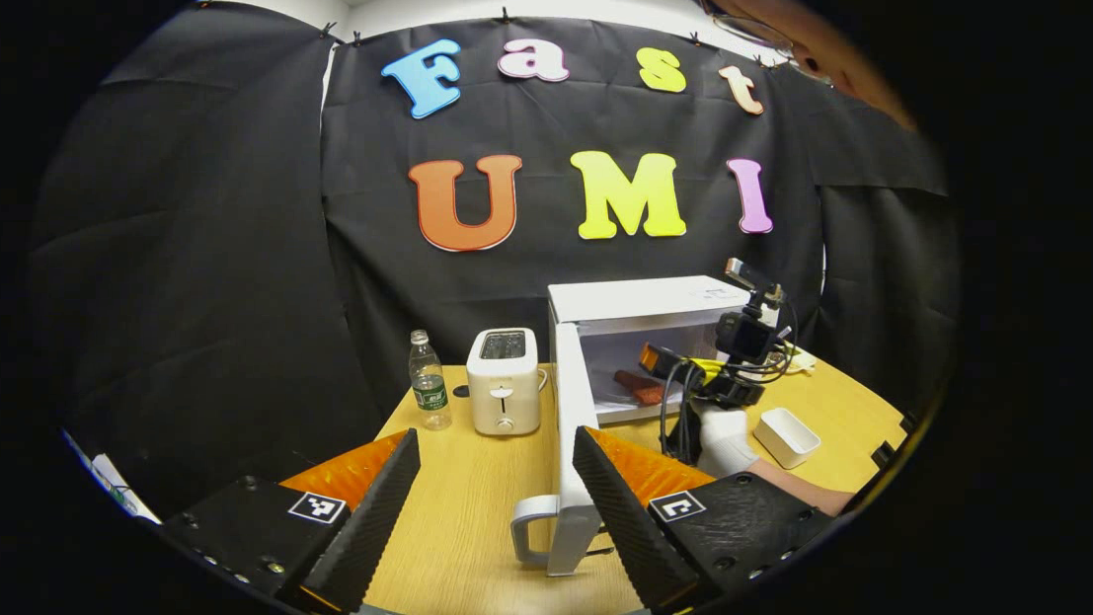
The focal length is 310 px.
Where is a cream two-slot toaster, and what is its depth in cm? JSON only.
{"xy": [505, 380], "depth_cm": 48.1}
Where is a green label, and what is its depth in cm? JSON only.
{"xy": [429, 380], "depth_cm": 50.8}
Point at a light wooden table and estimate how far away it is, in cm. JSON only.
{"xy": [467, 528], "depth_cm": 30.2}
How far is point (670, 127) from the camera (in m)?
0.766
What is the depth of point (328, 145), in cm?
71.9
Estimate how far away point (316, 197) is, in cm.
70.6
